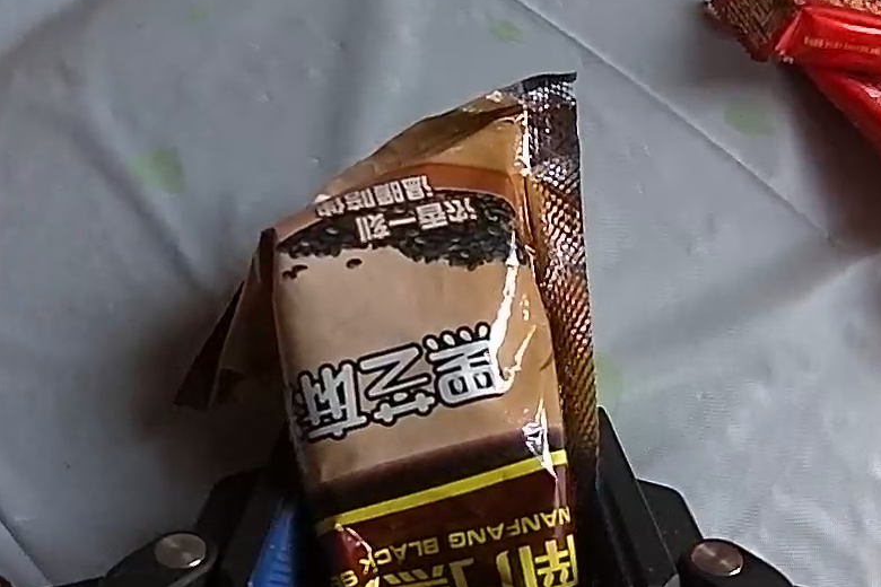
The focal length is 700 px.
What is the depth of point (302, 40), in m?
0.159
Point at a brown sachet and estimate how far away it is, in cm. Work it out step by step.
Location: (428, 296)
Opposite edges: (290, 432), (595, 403)
Span in the image = sqrt((595 - 290)^2 + (432 - 403)^2) = 306 px
True span: about 4.4 cm
Distance from the camera = focal length * true span / span in the image = 700 * 4.4 / 306 = 10.1 cm
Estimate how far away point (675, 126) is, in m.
0.159
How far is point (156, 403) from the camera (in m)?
0.119
